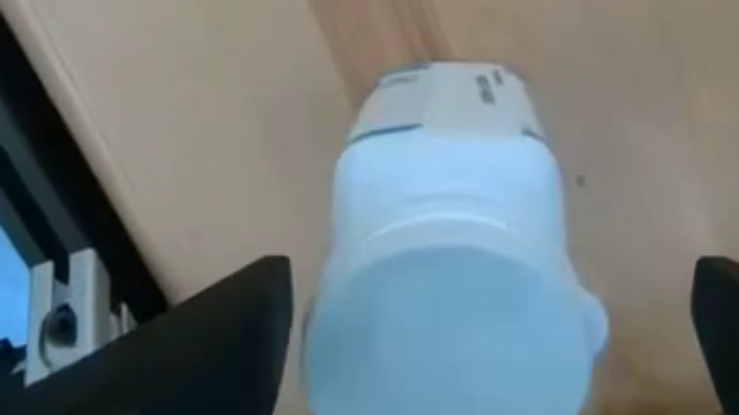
How distant is the white bottle from the gripper fingertips in centimeters?
2 cm, roughly.
